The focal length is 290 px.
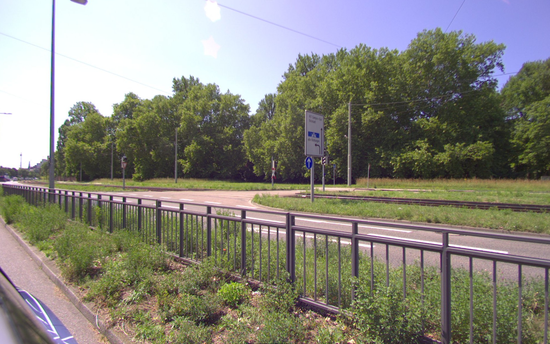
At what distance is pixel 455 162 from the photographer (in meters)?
36.9

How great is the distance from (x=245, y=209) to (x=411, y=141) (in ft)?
114

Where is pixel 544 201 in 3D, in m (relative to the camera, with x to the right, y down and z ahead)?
(14.07, 1.53, 14.67)

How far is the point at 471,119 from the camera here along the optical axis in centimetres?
3918

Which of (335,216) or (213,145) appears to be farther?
(213,145)

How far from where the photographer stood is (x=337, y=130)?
42.0 meters

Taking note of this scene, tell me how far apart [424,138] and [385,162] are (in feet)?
22.7

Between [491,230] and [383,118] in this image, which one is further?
[383,118]

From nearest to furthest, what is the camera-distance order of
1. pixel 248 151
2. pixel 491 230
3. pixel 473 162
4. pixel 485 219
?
1. pixel 491 230
2. pixel 485 219
3. pixel 473 162
4. pixel 248 151

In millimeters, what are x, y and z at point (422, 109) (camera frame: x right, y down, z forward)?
(22136, -8760, 41772)

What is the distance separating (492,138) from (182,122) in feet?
187

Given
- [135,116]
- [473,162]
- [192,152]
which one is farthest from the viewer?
[135,116]

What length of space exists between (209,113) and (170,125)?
1011 cm

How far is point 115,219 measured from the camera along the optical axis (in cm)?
646

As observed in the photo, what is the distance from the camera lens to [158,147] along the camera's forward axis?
68216 millimetres

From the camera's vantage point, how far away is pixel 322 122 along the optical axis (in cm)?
1450

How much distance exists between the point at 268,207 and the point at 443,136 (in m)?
33.6

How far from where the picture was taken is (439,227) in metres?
9.16

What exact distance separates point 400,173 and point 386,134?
20.4 ft

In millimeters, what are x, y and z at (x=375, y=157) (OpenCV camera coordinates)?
(15151, -1839, 41102)

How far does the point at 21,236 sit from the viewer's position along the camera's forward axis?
6.75 m

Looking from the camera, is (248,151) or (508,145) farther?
(248,151)

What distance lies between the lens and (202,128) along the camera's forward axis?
65695mm
